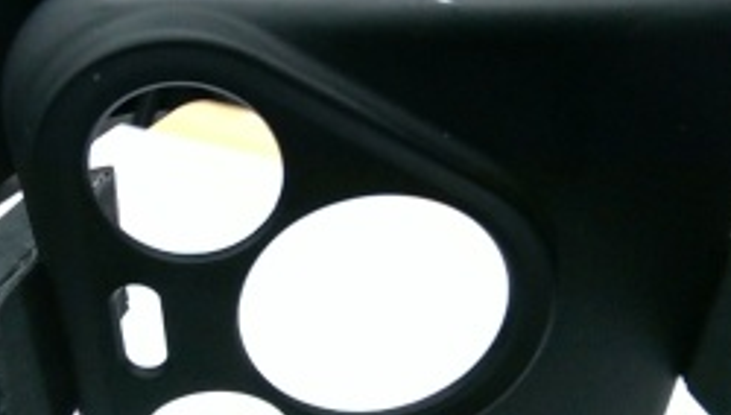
<question>Who is nearer to the camera, the phone case located at (606, 173) or the point at (247, 165)?</question>
<answer>phone case located at (606, 173)</answer>
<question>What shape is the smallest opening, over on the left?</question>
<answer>It is a narrow slot with rounded ends, like a pill.</answer>
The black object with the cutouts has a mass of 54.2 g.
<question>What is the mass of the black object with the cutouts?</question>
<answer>54.2 g</answer>
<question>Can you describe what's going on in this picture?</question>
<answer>A black item that looks like a phone case fills most of the view, seen very close up. It has several cutouts in a raised area, and bright white shows through them. A patch of orange is also visible through the upper-left one.</answer>
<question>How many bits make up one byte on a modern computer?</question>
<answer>Eight bits</answer>
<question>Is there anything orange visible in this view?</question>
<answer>Yes, a small patch.</answer>
